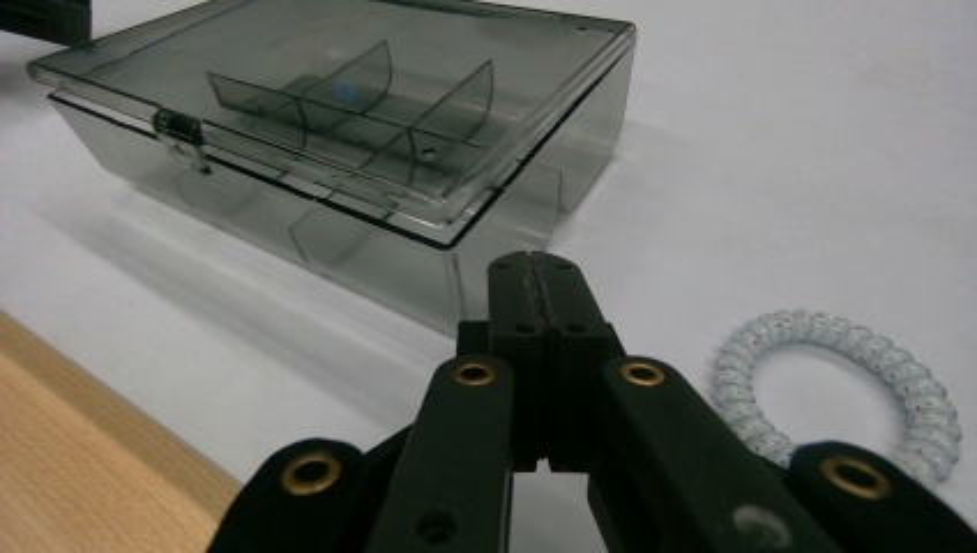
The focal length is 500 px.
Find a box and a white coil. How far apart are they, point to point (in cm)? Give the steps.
Box: at (316, 137), depth: about 21.6 cm
White coil: at (927, 455), depth: about 11.4 cm
Difference in the image plane: about 20.1 cm
Depth difference = 21.6 - 11.4 = 10.2 cm
Straight-line distance = sqrt(difference in the image plane^2 + depth difference^2) = sqrt(20.1^2 + 10.2^2) = 22.5 cm
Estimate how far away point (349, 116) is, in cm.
20.9
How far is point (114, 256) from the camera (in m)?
0.187
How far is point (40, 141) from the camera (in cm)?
24.8
